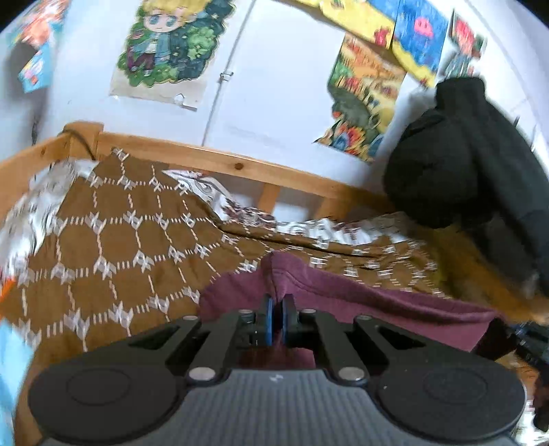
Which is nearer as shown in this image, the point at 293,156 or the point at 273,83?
the point at 273,83

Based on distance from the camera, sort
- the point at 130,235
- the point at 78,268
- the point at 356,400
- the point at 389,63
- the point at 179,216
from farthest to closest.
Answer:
1. the point at 389,63
2. the point at 179,216
3. the point at 130,235
4. the point at 78,268
5. the point at 356,400

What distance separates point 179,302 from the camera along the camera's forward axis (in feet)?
1.263

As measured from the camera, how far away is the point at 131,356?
0.200 ft

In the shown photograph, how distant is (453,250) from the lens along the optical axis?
0.676 metres

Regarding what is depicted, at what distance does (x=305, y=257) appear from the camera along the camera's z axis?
22.02 inches

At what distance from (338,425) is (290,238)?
55.1 centimetres

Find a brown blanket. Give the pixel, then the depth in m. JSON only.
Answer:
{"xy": [120, 240], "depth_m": 0.349}

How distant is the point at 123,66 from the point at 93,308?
598 millimetres

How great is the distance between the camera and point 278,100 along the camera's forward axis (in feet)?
2.079

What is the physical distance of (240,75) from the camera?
57.0 centimetres

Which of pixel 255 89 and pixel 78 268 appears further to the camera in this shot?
pixel 255 89

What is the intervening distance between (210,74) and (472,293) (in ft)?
3.191

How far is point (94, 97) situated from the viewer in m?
0.470

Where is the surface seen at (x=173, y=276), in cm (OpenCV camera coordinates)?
(-18.0, 6.6, 41.2)

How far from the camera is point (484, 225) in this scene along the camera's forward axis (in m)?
0.519

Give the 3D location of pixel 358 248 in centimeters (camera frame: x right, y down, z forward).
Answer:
(20.0, 2.6, 61.3)

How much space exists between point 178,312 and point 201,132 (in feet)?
1.576

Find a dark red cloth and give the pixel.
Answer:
[360,309]
